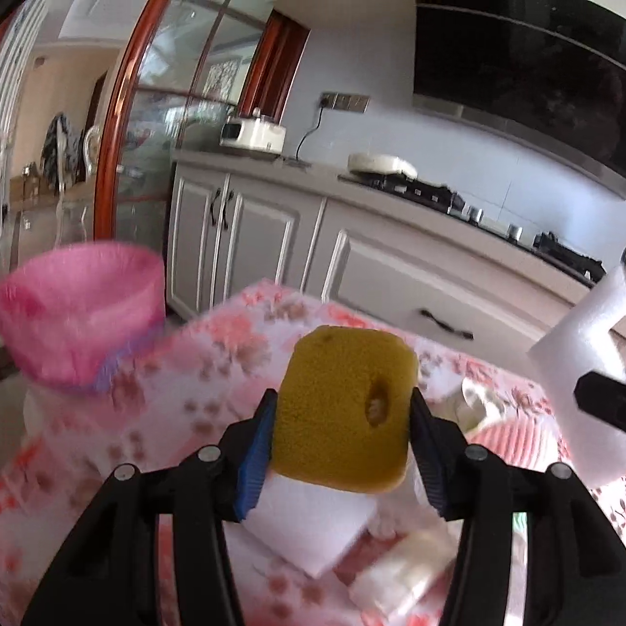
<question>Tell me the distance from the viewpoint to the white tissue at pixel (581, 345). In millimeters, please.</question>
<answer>105</answer>
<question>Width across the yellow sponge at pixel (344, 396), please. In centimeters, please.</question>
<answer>5</answer>
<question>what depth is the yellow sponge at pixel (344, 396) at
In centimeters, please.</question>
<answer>11</answer>
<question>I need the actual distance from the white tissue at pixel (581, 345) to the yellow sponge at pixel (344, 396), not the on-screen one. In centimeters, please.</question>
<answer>11</answer>
